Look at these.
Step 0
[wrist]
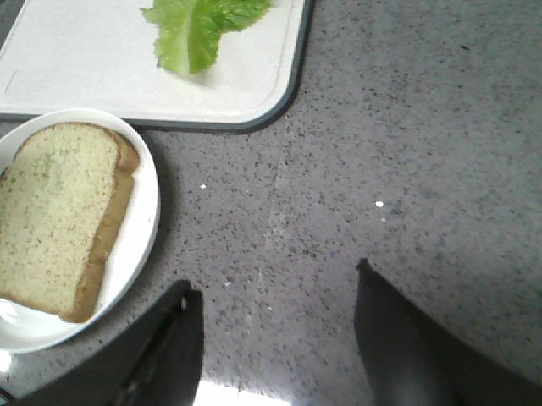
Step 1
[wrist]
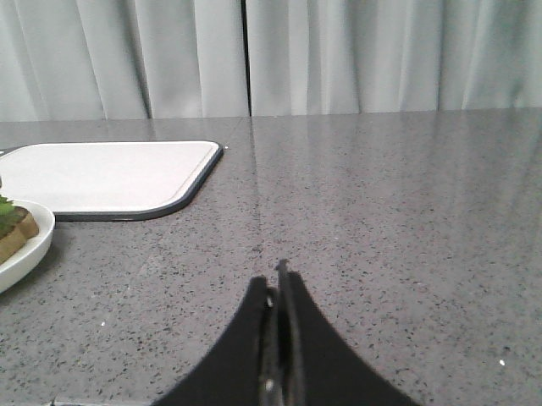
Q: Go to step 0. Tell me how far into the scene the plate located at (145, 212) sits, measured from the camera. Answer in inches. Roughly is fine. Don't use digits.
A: Twelve inches.
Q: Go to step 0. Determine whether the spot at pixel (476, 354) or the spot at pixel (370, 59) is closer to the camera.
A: The spot at pixel (476, 354).
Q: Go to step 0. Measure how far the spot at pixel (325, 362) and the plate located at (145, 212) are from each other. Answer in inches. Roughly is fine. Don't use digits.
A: Six inches.
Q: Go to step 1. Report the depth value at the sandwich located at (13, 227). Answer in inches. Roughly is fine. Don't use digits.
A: Thirteen inches.
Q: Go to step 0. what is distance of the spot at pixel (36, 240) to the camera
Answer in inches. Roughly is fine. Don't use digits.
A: Twelve inches.
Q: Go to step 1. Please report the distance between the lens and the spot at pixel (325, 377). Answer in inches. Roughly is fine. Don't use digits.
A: Three inches.
